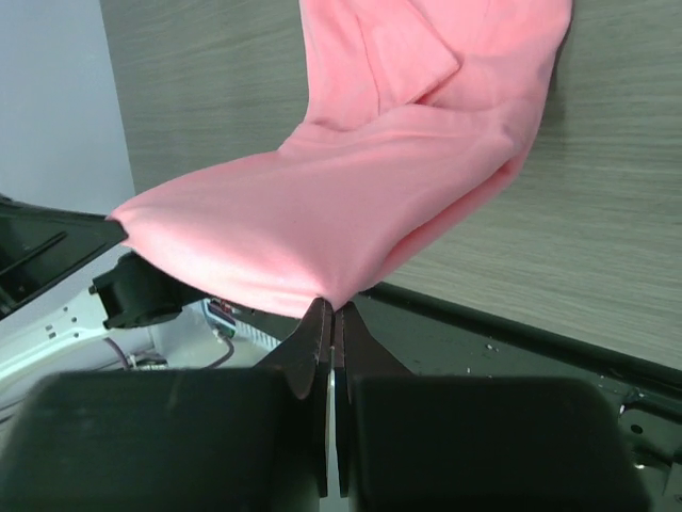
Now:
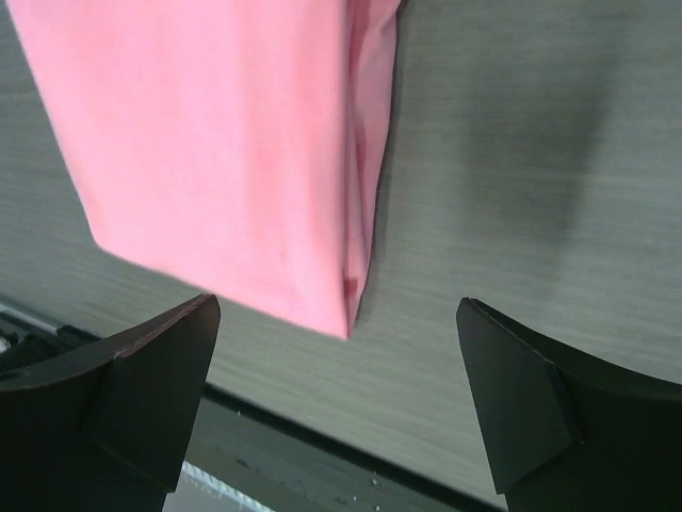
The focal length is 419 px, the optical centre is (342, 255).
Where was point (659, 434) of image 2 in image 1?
on the gripper
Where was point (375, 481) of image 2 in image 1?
[490, 346]
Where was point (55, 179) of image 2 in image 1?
[248, 107]
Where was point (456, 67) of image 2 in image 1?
out of view
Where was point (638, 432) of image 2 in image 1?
on the gripper
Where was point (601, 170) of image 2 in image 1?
out of view
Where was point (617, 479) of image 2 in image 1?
on the gripper
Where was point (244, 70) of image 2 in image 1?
out of view
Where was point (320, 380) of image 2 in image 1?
[447, 245]
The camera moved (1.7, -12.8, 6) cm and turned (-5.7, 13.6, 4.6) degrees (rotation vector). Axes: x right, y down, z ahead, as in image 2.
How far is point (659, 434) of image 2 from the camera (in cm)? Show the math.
Match in image 1: it moves with the camera, so can't triangulate
Depth by eye ≈ 5.5 cm
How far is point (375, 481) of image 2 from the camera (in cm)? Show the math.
Match in image 1: (490, 346)
Lens distortion: small
With the camera's turn undone = (490, 346) rotated by (5.7, -13.6, -4.6) degrees = (388, 292)
Shift in y = 292 - 481 = -189 px
Pixels from centre = 292 - 255 = 37 px
Depth = (focal length · move down - pixels from centre · move ahead) / shift = (419 · (-12.8) - 37 · 6) / (-189) = (-5363.2 - 222) / (-189) = -5585.2 / (-189) = 29.6 cm
